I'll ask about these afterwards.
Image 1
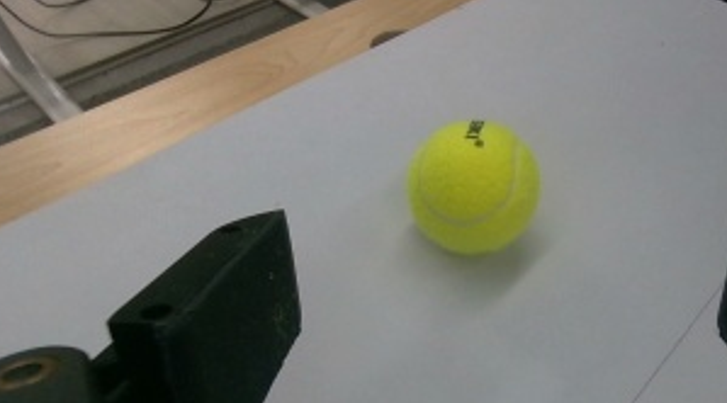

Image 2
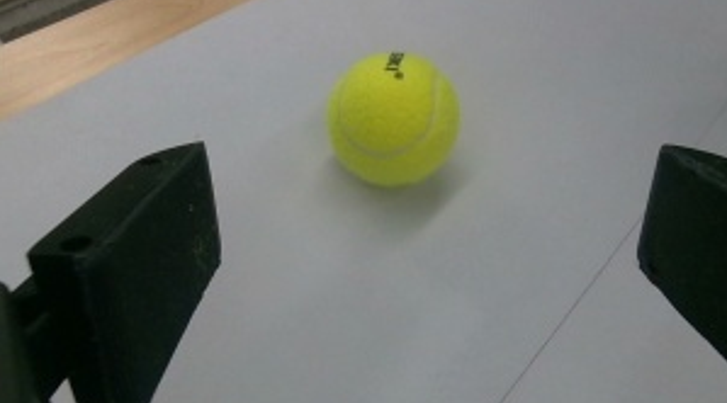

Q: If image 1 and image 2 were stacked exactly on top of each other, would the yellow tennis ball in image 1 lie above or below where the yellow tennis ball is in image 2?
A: below
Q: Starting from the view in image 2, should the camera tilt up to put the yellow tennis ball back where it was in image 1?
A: yes
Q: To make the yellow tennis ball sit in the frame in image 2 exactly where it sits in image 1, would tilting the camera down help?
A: no
